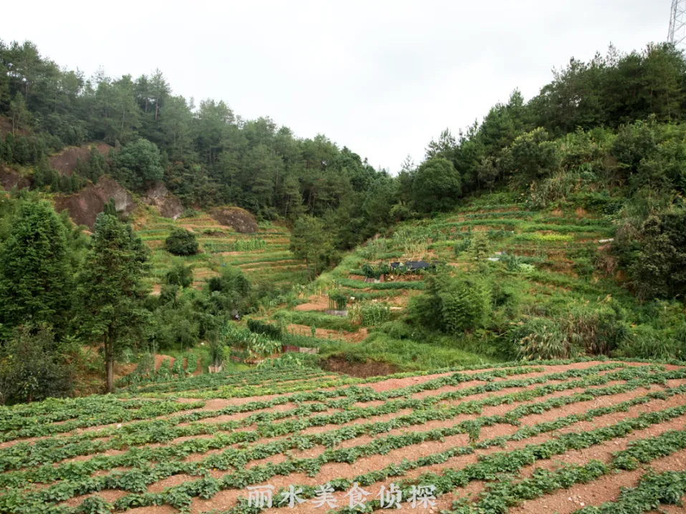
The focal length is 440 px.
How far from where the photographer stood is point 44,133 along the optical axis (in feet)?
156

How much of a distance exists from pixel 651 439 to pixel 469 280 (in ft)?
32.3

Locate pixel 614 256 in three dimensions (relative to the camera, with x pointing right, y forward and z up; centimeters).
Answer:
(1223, 1994, 2)

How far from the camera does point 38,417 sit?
8783 millimetres

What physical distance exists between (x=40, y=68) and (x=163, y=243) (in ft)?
96.7

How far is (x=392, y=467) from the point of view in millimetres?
7114

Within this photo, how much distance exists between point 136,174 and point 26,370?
43.3 m

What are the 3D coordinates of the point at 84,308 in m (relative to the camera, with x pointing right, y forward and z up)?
(-8.53, 14.54, -1.71)

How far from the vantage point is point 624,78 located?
31551 millimetres

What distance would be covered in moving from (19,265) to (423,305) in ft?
49.7

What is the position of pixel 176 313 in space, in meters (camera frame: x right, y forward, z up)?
(-8.58, 22.68, -2.92)

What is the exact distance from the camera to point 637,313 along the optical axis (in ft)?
54.8

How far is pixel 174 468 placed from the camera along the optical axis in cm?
686

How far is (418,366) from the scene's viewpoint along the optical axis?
52.1 feet

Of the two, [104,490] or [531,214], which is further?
[531,214]

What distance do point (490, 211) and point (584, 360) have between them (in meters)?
17.8

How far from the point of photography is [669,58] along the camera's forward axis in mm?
31191

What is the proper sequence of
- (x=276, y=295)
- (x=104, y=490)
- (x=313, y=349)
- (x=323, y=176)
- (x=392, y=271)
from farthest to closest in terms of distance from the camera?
(x=323, y=176), (x=276, y=295), (x=392, y=271), (x=313, y=349), (x=104, y=490)

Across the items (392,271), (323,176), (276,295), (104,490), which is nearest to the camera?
(104,490)

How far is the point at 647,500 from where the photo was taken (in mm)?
6319

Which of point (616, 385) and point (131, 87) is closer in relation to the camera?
point (616, 385)

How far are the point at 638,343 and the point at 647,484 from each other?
9388mm

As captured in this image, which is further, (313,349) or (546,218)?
(546,218)
